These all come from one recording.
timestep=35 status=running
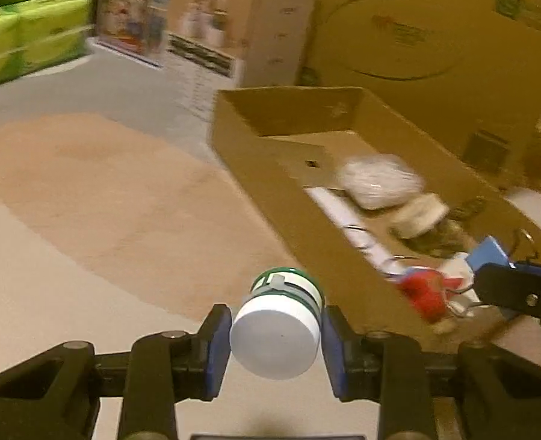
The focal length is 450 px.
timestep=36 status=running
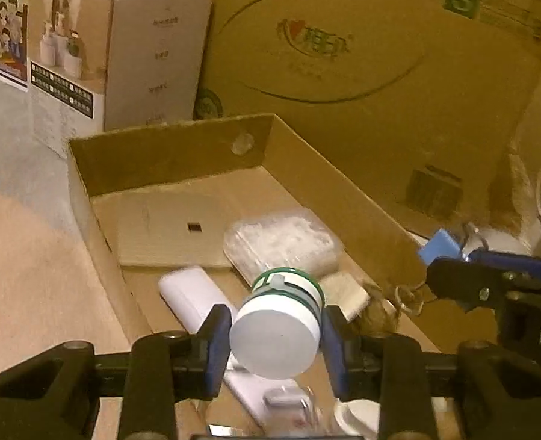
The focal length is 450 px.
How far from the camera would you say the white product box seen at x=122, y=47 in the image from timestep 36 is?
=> The distance between the camera and the white product box seen at x=122, y=47 in the image from timestep 36 comes out to 34 cm.
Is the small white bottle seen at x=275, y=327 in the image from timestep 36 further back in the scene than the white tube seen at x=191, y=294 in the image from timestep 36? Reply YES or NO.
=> NO.
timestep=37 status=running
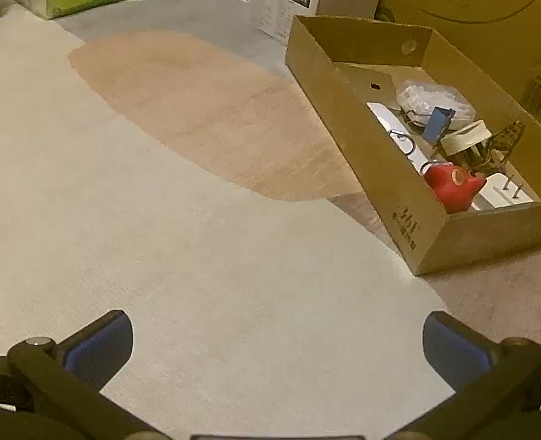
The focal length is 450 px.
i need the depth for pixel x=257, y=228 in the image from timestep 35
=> Pixel x=257, y=228 in the image from timestep 35 has a depth from the camera of 40 cm.
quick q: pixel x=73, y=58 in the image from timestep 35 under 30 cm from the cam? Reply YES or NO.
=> NO.
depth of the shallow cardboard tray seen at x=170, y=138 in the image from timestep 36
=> As far as I can tell, the shallow cardboard tray seen at x=170, y=138 in the image from timestep 36 is 39 cm from the camera.
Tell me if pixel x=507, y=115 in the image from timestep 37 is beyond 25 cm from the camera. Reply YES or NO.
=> YES.
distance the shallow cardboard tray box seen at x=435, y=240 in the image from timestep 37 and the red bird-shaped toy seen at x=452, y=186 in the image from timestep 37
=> Going straight from the shallow cardboard tray box seen at x=435, y=240 in the image from timestep 37 to the red bird-shaped toy seen at x=452, y=186 in the image from timestep 37 covers 4 cm.
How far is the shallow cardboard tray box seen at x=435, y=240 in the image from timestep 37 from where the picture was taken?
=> The range from the camera to the shallow cardboard tray box seen at x=435, y=240 in the image from timestep 37 is 30 cm.
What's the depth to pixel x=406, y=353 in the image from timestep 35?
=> The photo places pixel x=406, y=353 in the image from timestep 35 at a depth of 9 cm.
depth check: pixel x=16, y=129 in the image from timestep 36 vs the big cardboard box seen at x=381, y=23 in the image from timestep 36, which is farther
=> From the camera's viewpoint, the farther of pixel x=16, y=129 in the image from timestep 36 and the big cardboard box seen at x=381, y=23 in the image from timestep 36 is pixel x=16, y=129 in the image from timestep 36.
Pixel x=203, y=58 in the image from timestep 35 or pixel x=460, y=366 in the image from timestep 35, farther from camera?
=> Depth comparison of pixel x=203, y=58 in the image from timestep 35 and pixel x=460, y=366 in the image from timestep 35: the farther is pixel x=203, y=58 in the image from timestep 35.
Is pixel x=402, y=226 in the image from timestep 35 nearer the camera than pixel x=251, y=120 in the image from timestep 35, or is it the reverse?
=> Of pixel x=402, y=226 in the image from timestep 35 and pixel x=251, y=120 in the image from timestep 35, the lower depth value goes to pixel x=402, y=226 in the image from timestep 35.
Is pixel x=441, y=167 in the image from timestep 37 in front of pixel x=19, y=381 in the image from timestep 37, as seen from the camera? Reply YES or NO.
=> NO.
